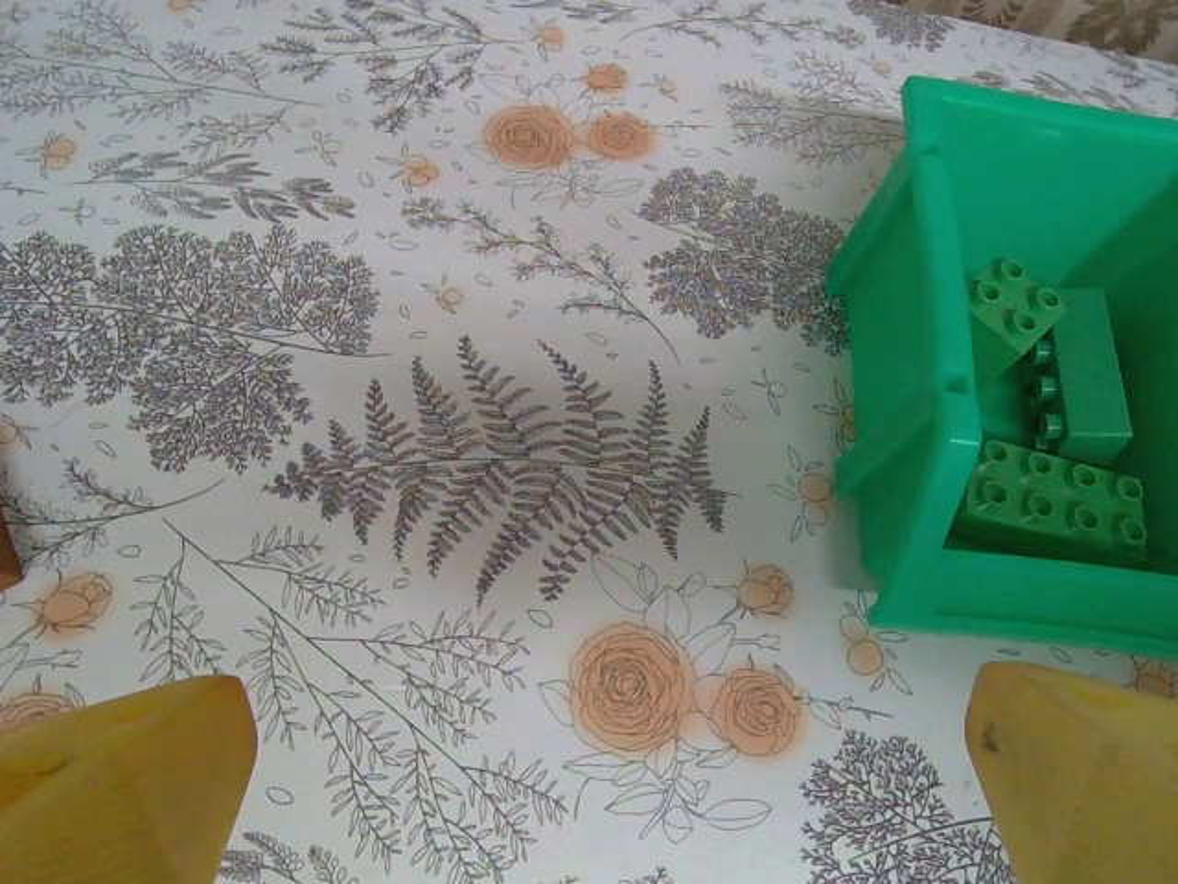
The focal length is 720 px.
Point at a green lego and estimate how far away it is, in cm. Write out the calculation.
Location: (1074, 369)
Opposite edges: (1065, 294), (1086, 460)
Span in pixels = sqrt((1086 - 1065)^2 + (460 - 294)^2) = 167 px
Real span ≈ 6.5 cm
Depth = focal length * real span / span in pixels = 720 * 6.5 / 167 = 28.0 cm
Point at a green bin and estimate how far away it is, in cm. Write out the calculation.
Location: (1061, 188)
Opposite edges: (1003, 93), (1003, 634)
Span in pixels = 634 - 93 = 541 px
Real span ≈ 18.3 cm
Depth = focal length * real span / span in pixels = 720 * 18.3 / 541 = 24.4 cm
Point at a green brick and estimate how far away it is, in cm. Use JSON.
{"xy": [1037, 505], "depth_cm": 24.6}
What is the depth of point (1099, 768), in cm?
7.0
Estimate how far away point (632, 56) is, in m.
0.354
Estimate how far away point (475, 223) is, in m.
0.299
